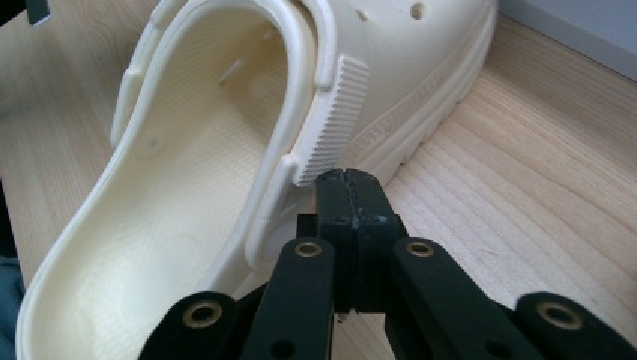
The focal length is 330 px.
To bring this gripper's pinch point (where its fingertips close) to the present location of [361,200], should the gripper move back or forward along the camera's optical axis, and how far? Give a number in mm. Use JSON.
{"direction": "back", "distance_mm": 26}

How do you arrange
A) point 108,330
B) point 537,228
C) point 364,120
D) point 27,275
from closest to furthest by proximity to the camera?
point 364,120, point 537,228, point 108,330, point 27,275

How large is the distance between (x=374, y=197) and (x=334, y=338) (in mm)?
82

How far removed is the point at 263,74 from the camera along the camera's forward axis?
190mm

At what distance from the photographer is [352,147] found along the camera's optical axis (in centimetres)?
11.9

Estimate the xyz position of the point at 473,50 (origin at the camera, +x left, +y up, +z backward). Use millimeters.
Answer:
(-74, 61, -154)

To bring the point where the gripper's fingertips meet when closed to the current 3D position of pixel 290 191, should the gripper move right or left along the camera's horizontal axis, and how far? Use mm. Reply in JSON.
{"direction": "left", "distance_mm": 17}

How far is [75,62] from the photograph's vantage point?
0.871 ft

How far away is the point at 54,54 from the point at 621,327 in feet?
1.328

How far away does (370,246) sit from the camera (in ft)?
0.251

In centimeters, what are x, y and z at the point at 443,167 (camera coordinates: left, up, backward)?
(-6.1, 0.6, -15.9)

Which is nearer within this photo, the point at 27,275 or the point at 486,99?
the point at 486,99

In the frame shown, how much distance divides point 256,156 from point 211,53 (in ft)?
0.190

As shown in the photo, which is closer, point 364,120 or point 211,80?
point 364,120

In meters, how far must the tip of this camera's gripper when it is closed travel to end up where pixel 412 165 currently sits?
0.065

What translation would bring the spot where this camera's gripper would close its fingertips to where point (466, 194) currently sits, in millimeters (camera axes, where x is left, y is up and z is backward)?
(-60, 0, -39)

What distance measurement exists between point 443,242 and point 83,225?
0.588 ft

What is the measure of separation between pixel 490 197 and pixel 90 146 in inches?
9.77

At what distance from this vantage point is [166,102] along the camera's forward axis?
16.4 cm

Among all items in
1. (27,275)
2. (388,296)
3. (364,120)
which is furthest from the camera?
(27,275)

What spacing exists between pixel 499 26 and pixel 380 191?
155 mm

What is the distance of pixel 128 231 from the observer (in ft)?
0.577

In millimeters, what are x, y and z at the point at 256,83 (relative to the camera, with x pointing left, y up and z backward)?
(36, 56, -191)

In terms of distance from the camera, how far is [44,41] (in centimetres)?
28.9

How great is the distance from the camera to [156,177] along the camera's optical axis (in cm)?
18.1

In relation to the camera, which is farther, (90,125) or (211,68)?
(90,125)

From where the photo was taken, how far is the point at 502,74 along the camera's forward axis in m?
0.172
